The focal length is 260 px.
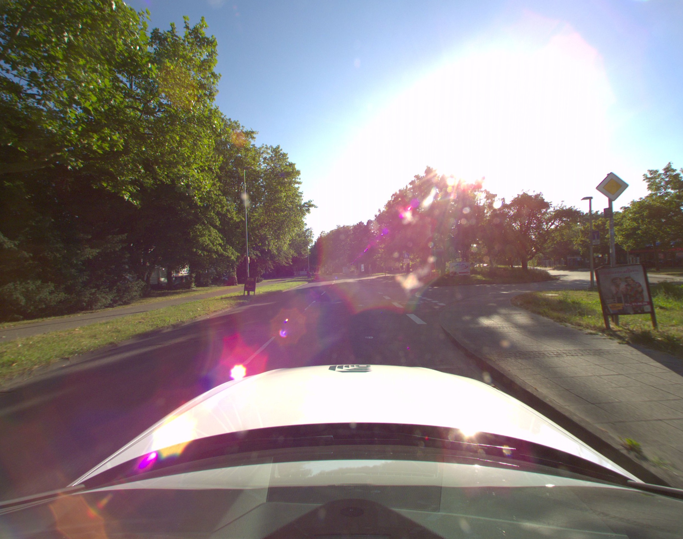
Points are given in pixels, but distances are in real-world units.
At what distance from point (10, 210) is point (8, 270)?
242 centimetres

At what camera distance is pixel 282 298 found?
53.8 feet

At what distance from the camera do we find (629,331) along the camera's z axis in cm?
456

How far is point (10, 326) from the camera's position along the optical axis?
28.9ft

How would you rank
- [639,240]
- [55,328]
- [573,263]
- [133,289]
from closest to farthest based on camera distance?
[55,328]
[133,289]
[639,240]
[573,263]

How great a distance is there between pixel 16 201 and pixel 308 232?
205ft

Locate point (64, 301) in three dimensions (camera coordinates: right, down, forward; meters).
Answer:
(-11.56, 1.35, 10.49)

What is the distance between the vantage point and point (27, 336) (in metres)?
7.19

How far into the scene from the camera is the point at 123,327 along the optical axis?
7770mm

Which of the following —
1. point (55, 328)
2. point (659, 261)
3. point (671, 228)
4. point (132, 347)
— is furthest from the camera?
point (659, 261)

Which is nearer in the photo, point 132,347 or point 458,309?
point 132,347

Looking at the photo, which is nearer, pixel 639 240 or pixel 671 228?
pixel 671 228

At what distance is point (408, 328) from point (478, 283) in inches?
710

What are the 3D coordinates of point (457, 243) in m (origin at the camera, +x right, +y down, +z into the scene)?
(10.99, -2.39, 25.21)

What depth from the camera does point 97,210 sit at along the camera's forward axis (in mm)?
13107

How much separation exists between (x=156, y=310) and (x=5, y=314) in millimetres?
4725

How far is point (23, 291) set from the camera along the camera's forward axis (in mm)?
9348

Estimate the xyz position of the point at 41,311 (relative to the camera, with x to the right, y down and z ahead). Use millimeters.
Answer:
(-12631, 1791, 10586)

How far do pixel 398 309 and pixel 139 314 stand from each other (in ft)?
34.2

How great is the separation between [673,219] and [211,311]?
135 feet

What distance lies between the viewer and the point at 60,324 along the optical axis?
905 centimetres

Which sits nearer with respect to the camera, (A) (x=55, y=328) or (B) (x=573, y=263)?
(A) (x=55, y=328)

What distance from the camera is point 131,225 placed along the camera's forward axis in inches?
774
